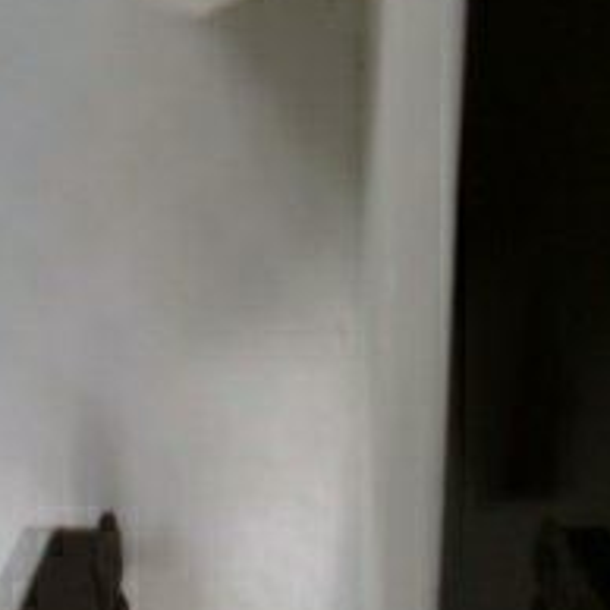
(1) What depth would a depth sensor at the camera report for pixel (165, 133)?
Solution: The image puts pixel (165, 133) at a depth of 8 centimetres.
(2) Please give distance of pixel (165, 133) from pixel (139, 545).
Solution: A string stretched from pixel (165, 133) to pixel (139, 545) would measure 4 centimetres.
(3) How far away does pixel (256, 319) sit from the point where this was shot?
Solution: The range from the camera to pixel (256, 319) is 8 centimetres.
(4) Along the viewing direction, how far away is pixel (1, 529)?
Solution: Pixel (1, 529) is at a depth of 9 centimetres.
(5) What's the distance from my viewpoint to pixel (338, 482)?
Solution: Relative to the camera, pixel (338, 482) sits at a depth of 9 centimetres.
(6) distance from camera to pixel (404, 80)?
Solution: Seen from the camera, pixel (404, 80) lies at a depth of 7 centimetres.
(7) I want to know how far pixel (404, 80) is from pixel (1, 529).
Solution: As the crow flies, pixel (404, 80) to pixel (1, 529) is 8 centimetres.
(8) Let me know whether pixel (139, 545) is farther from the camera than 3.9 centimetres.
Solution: Yes.
